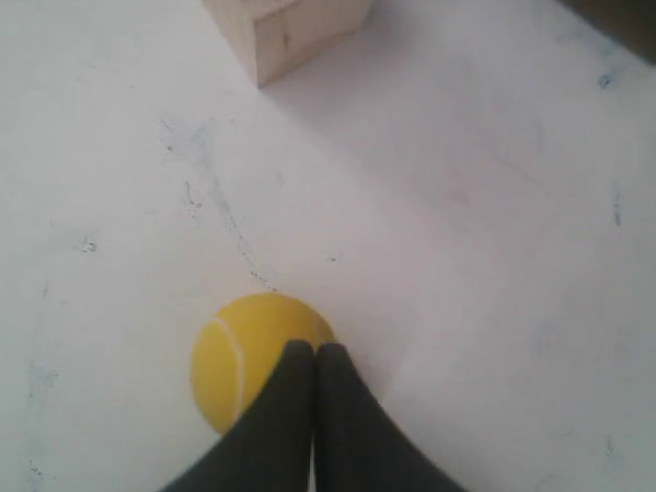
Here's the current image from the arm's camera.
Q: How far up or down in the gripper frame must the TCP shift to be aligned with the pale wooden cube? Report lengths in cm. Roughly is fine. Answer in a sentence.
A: The vertical component of the pale wooden cube's offset from the gripper axis, in the wrist image, is 7 cm up.
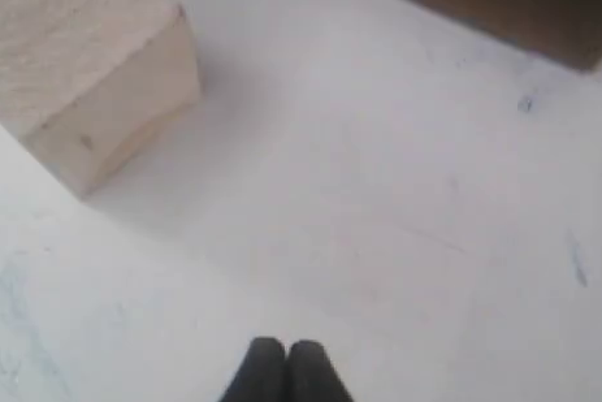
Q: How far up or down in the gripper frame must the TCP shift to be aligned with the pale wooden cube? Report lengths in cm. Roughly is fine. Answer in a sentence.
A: The vertical component of the pale wooden cube's offset from the gripper axis, in the wrist image, is 6 cm up.
